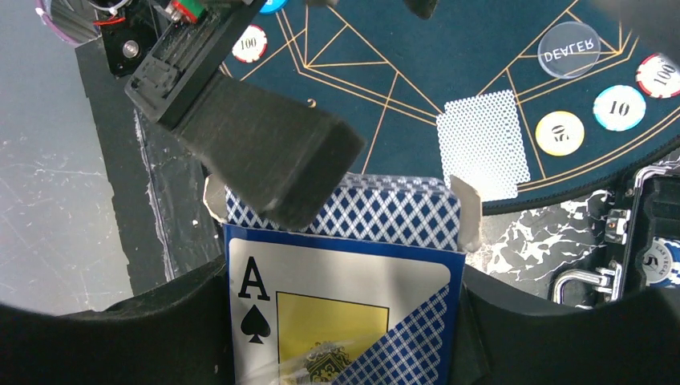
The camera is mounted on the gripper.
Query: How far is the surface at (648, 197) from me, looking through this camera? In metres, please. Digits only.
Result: 0.271
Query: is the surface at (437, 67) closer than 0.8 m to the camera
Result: Yes
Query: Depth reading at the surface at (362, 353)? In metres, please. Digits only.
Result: 0.090
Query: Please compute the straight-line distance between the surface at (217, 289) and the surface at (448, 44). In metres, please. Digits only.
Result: 0.325
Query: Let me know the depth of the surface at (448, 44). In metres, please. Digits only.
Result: 0.332
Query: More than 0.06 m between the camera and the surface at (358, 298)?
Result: Yes
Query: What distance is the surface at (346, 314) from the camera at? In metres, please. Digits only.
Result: 0.089
